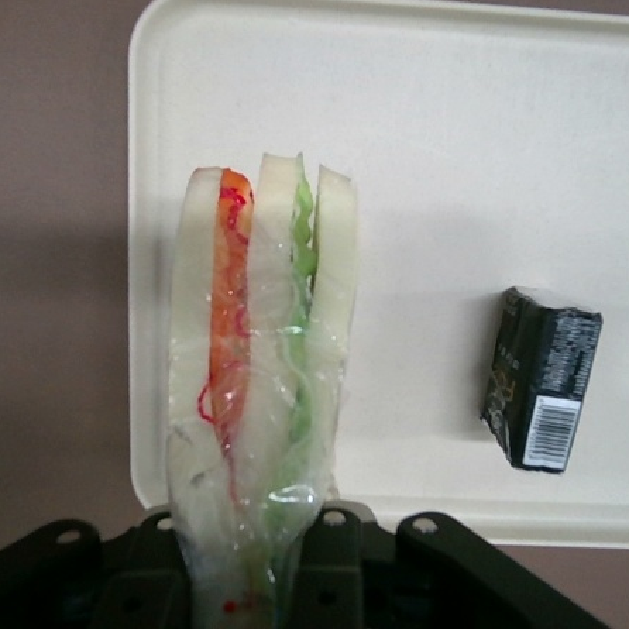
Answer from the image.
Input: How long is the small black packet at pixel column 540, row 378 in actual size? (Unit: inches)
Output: 3.0 in
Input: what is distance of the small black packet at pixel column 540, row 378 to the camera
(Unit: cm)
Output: 23.3 cm
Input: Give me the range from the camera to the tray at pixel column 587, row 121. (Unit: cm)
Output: 26.5 cm
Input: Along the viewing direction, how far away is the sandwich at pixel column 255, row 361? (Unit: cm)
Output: 13.2 cm
